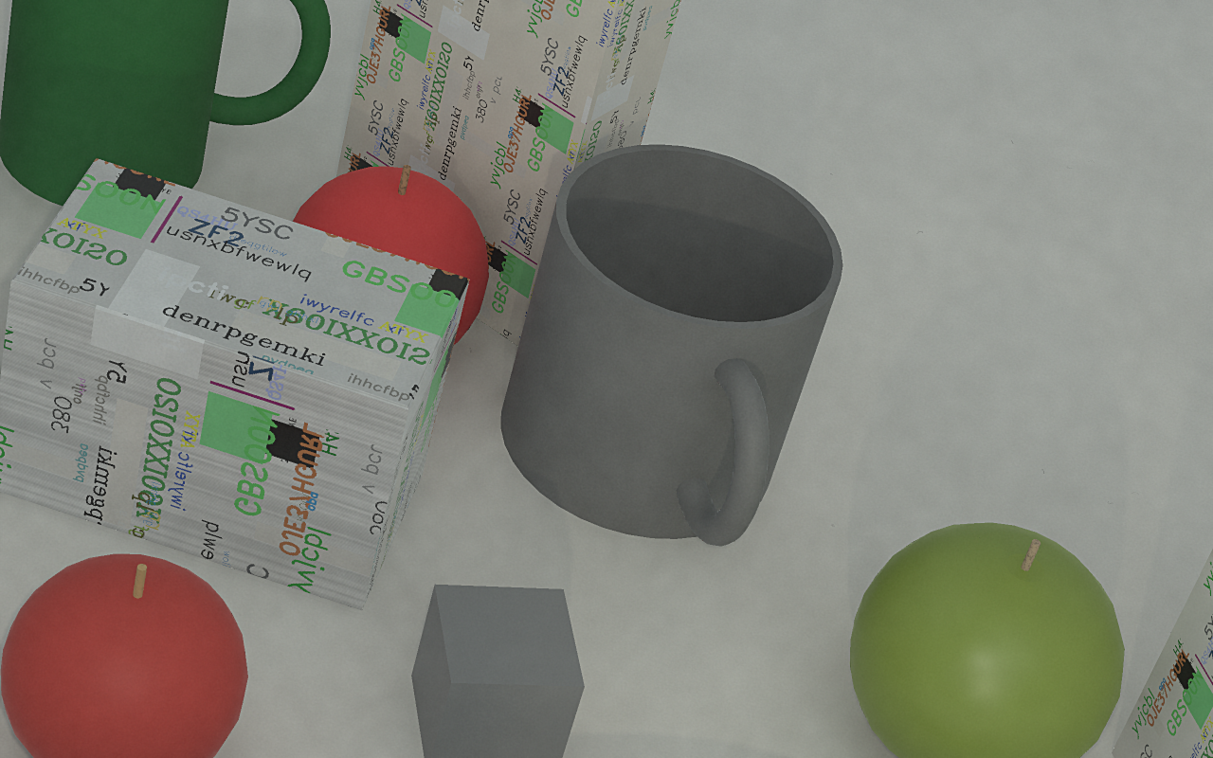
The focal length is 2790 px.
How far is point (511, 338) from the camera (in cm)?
93.7
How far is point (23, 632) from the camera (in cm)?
72.9
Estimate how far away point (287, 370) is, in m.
0.777
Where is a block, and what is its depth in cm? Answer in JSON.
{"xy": [497, 673], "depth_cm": 76.7}
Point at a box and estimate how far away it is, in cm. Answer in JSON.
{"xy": [224, 381], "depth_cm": 78.5}
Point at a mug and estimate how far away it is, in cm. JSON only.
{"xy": [653, 376], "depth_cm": 83.8}
